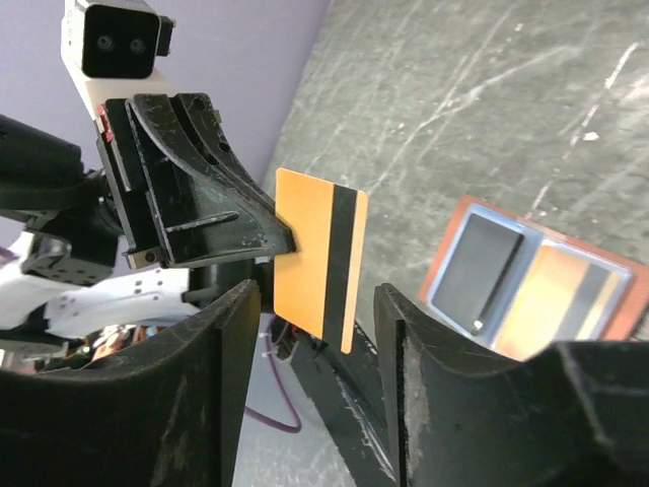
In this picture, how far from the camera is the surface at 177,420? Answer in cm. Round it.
7 centimetres
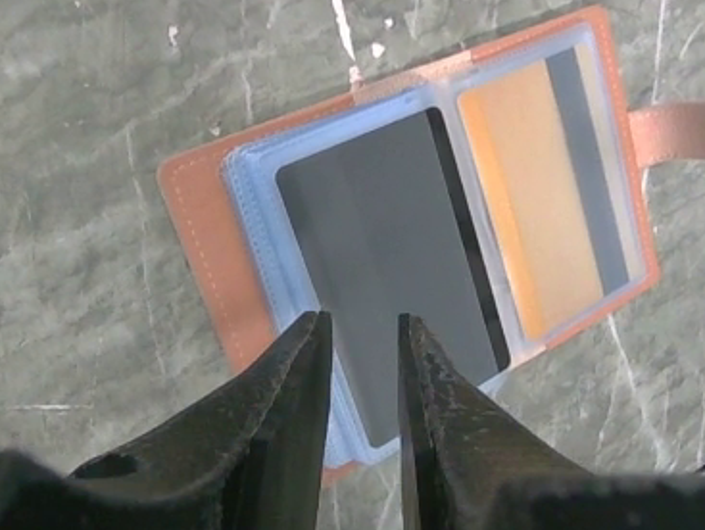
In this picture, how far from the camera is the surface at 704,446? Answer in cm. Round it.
31 centimetres
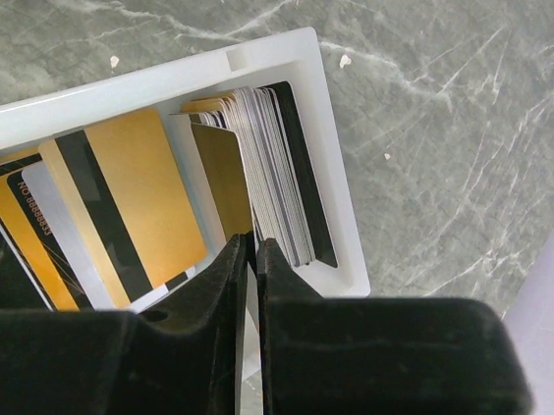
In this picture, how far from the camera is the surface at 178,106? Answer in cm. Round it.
19 centimetres
